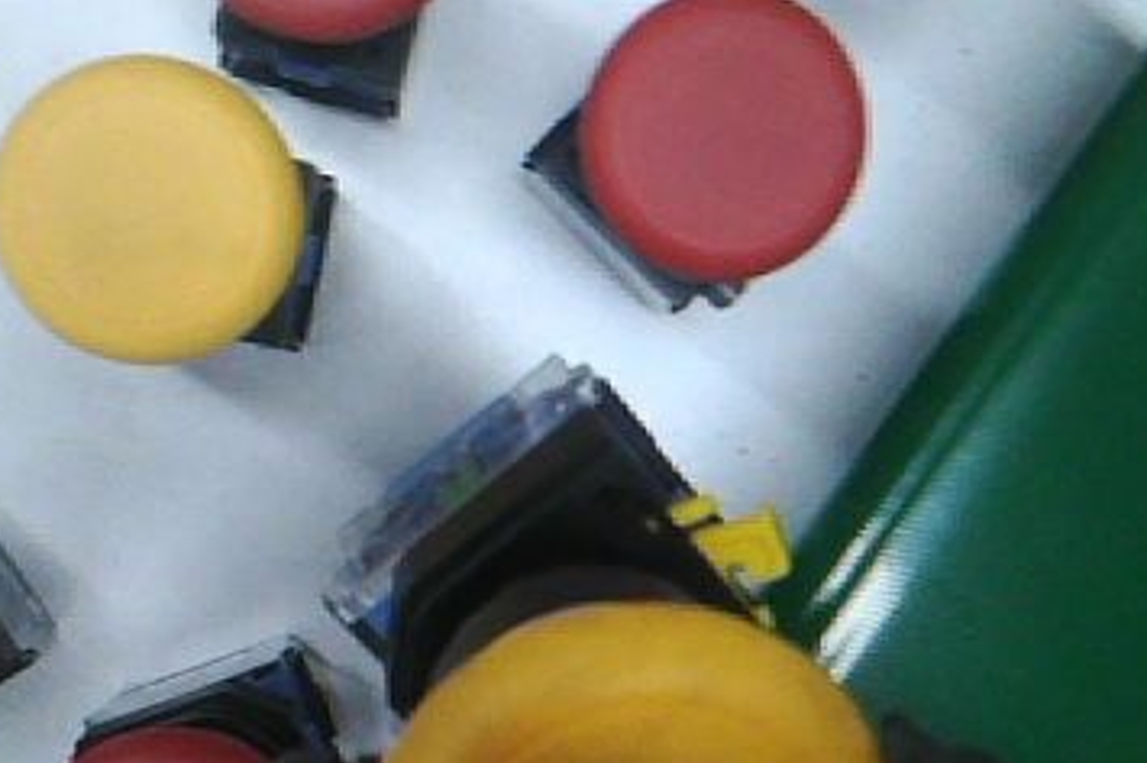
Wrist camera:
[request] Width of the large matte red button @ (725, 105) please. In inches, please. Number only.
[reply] 1.5
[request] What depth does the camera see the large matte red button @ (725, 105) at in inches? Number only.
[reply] 8.2
